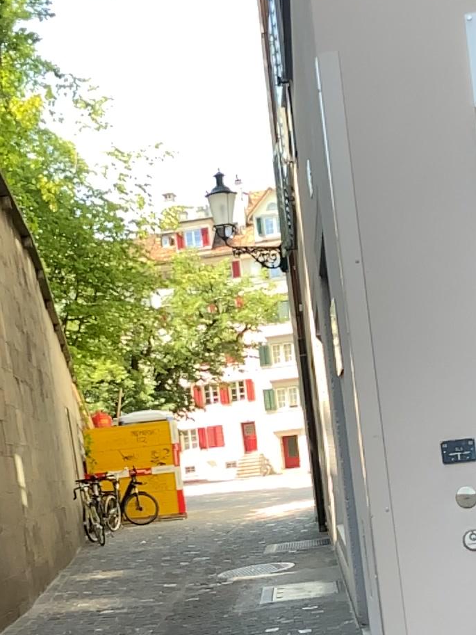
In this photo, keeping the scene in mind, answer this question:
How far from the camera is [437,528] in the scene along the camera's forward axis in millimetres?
3549

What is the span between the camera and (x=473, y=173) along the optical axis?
3.63m

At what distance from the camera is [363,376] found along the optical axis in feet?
12.2

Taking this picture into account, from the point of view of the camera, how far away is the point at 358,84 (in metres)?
3.76

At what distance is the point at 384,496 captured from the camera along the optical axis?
11.9 feet

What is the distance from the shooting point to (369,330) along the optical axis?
3663 millimetres
